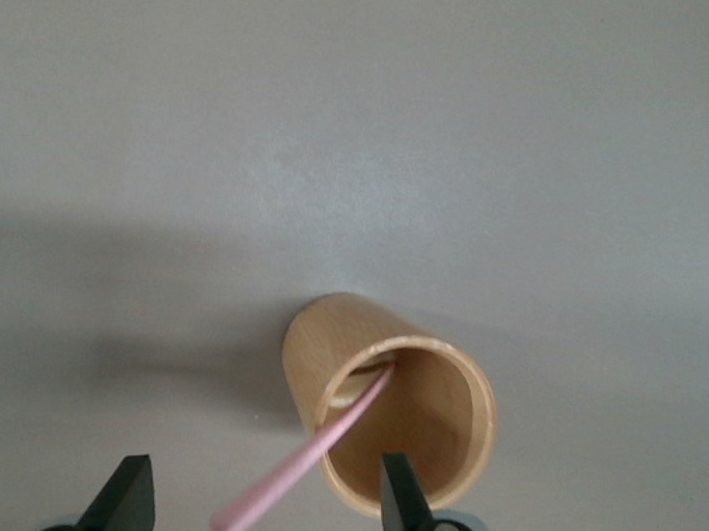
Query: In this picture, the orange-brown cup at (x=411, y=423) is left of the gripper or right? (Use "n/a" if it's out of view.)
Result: Right.
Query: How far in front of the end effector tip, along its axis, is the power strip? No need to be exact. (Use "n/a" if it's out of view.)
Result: n/a
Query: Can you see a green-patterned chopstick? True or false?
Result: False.
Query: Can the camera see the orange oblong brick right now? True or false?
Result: False.
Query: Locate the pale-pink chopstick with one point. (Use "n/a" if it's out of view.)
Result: (x=299, y=472)
